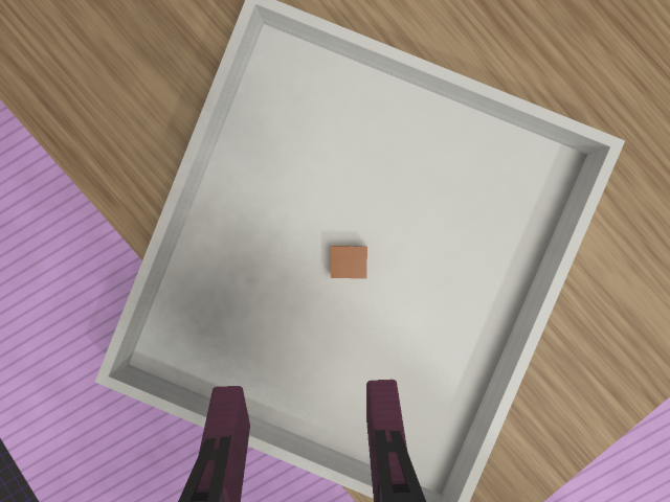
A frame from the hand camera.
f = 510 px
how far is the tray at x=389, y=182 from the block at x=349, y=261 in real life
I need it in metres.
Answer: Looks like 0.061 m.
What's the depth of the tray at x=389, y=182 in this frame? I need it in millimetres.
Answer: Looks like 344 mm.
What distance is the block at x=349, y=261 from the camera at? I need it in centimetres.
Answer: Roughly 33.3 cm from the viewpoint.
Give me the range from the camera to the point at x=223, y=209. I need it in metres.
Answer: About 0.348 m from the camera.
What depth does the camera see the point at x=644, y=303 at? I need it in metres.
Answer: I'd estimate 0.345 m.
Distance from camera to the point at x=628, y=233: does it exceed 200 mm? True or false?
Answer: True.
